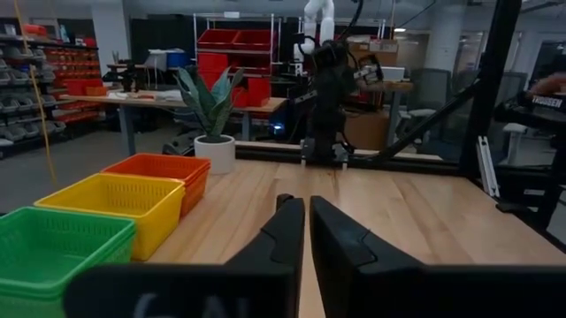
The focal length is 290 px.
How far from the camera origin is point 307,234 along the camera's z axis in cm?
44.8

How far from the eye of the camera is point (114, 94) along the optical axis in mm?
2525

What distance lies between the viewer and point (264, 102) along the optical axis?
88.71 inches

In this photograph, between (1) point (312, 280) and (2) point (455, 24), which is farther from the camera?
(2) point (455, 24)

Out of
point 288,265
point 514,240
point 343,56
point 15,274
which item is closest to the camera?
point 288,265

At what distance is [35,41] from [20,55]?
26.4cm

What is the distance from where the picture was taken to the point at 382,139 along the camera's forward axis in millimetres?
2471

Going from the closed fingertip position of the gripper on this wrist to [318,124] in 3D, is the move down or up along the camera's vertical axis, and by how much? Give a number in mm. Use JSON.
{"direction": "up", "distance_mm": 114}

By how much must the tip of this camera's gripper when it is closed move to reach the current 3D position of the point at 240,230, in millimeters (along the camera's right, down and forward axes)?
(-79, 90, 340)

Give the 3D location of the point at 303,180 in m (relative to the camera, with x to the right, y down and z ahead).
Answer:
(0.043, 0.044, 0.658)

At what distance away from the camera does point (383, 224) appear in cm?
48.7

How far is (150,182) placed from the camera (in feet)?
1.445

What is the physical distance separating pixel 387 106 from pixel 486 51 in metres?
1.922

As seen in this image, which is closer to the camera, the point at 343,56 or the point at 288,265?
the point at 288,265

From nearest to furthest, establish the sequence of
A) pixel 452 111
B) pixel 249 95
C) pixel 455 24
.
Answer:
pixel 452 111 → pixel 249 95 → pixel 455 24

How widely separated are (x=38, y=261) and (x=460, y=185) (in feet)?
2.571

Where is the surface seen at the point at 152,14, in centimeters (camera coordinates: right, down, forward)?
(-190.7, -211.9, 408.7)

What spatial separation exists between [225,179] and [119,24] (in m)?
4.613

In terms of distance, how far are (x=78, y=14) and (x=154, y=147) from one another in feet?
8.522

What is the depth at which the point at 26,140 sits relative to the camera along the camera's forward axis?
325.4cm

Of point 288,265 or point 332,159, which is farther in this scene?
point 332,159

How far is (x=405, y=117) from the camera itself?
252.8 cm

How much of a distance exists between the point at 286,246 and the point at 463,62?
473.4cm

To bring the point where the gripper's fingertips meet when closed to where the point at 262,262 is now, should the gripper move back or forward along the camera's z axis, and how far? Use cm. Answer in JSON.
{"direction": "back", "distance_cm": 5.0}

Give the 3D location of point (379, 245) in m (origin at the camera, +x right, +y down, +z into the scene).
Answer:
(0.023, 0.020, 0.068)

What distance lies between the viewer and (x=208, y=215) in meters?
0.490

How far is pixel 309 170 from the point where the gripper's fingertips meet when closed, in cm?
61.7
